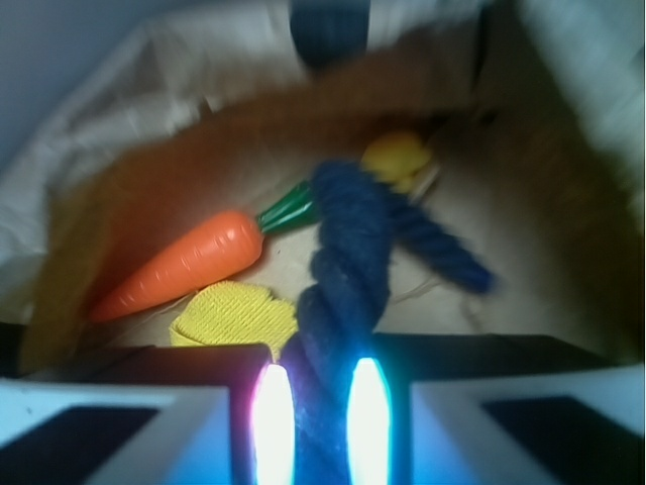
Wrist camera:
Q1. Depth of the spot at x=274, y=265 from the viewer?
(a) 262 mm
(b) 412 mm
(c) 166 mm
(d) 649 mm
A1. c

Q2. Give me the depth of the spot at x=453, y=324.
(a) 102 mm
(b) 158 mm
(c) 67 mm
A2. b

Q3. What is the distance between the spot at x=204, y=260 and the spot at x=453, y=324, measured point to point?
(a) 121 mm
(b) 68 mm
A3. a

